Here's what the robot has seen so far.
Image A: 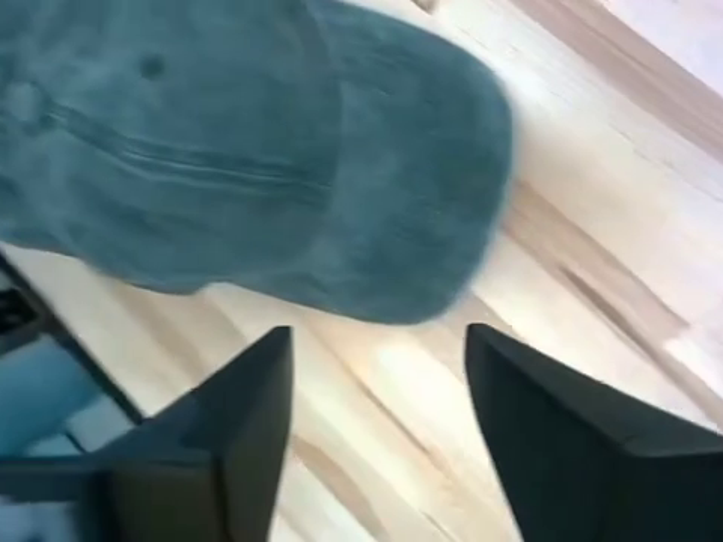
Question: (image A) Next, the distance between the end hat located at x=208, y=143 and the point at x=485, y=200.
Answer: approximately 129 millimetres

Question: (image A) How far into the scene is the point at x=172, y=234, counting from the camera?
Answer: approximately 215 millimetres

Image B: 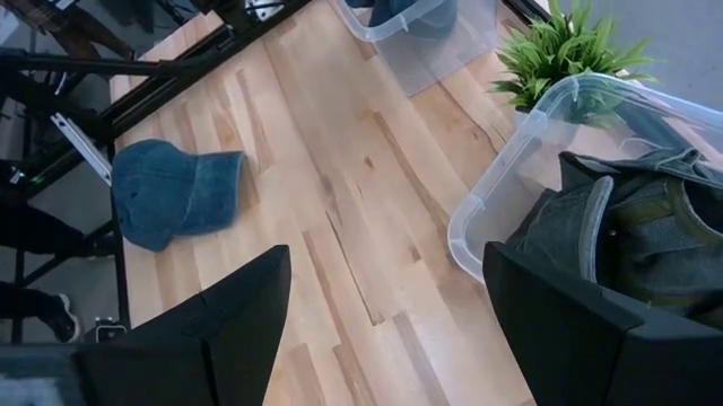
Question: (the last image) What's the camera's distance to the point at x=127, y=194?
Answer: approximately 522 millimetres

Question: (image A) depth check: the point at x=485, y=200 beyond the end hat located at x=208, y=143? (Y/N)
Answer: Y

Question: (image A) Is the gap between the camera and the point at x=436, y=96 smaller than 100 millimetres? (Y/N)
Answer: N

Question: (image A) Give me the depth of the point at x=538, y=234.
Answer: approximately 243 millimetres

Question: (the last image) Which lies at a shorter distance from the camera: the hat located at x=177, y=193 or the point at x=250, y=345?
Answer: the point at x=250, y=345

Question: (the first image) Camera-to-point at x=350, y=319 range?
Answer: approximately 296 millimetres

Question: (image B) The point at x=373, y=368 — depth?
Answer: approximately 421 millimetres

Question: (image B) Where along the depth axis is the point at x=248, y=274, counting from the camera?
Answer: approximately 86 millimetres

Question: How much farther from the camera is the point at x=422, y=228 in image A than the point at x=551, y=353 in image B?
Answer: 157 millimetres

